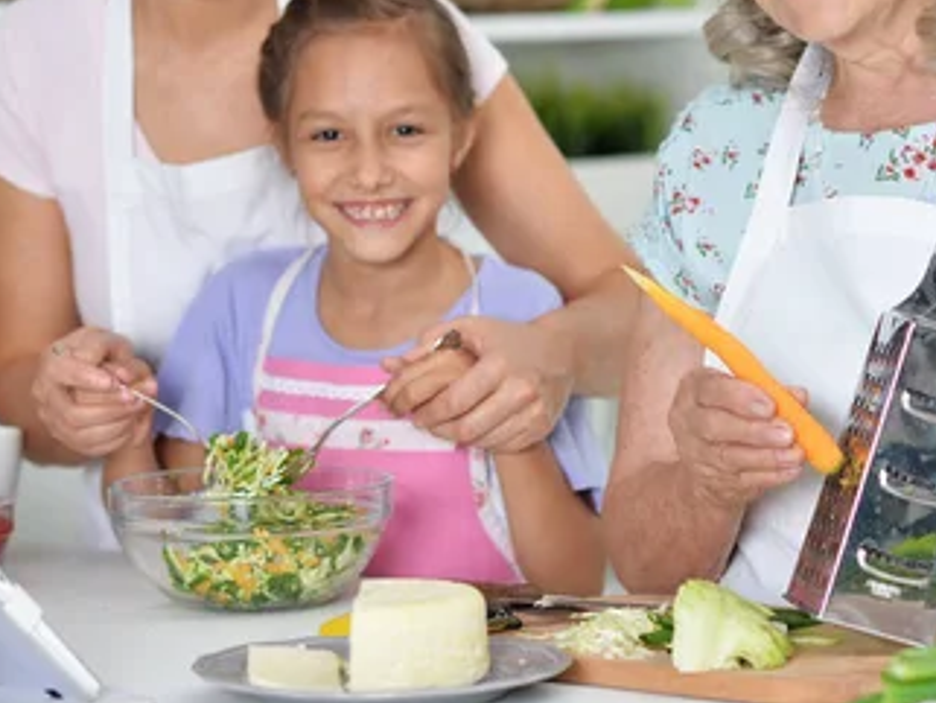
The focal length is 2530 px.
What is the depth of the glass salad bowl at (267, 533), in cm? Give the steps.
Edges: (107, 508), (391, 508)
Actual size ~ 22.9 cm
Apparent size = 391 - 107 = 284 px
Depth = focal length * actual size / apparent size = 2530 * 22.9 / 284 = 204.0 cm
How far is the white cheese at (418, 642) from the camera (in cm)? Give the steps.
Edges: (347, 637), (488, 637)
Actual size ~ 9.2 cm
Apparent size = 488 - 347 = 141 px
Depth = focal length * actual size / apparent size = 2530 * 9.2 / 141 = 165.1 cm
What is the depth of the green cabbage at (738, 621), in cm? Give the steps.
Edges: (670, 644), (792, 644)
Actual size ~ 8.3 cm
Apparent size = 792 - 670 = 122 px
Depth = focal length * actual size / apparent size = 2530 * 8.3 / 122 = 172.1 cm
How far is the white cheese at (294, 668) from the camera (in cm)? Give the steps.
Edges: (245, 665), (344, 670)
Actual size ~ 6.5 cm
Apparent size = sqrt((344 - 245)**2 + (670 - 665)**2) = 99 px
Depth = focal length * actual size / apparent size = 2530 * 6.5 / 99 = 166.1 cm
